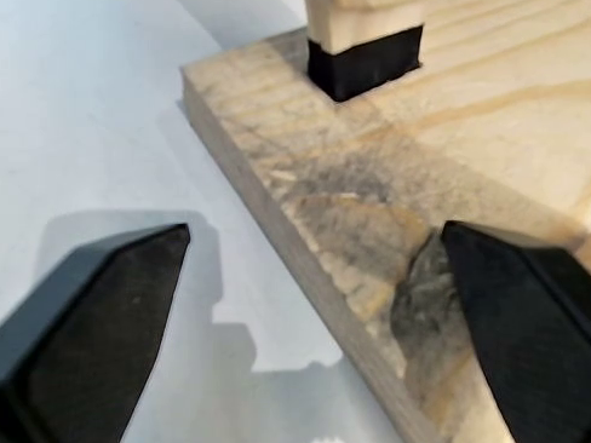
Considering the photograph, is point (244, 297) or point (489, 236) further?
point (244, 297)

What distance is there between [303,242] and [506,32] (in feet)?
0.392

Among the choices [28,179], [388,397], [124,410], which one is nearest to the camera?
[124,410]

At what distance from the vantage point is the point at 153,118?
0.132 meters

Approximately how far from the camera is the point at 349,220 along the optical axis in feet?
0.320

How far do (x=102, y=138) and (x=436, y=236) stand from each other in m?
0.112

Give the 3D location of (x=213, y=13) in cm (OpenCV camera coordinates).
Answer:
(-3.6, -9.1, 16.3)

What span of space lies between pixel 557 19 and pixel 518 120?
63 millimetres

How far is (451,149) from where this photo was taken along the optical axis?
112mm

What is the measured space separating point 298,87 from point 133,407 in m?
0.097

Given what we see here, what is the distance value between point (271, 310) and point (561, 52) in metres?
0.143

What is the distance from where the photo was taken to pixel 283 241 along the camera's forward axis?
10.7 centimetres

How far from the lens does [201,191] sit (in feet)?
0.403

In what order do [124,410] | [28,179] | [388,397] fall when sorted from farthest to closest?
[28,179]
[388,397]
[124,410]

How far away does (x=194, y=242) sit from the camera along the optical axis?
11.6cm

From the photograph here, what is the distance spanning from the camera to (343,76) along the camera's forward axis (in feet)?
0.371

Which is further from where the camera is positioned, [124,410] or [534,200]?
[534,200]

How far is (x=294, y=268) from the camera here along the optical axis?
0.355ft

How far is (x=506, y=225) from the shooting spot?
0.334 ft

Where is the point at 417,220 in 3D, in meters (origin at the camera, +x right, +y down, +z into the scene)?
(0.033, 0.000, 0.100)

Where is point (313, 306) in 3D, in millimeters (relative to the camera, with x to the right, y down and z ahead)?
(5, 26, 111)
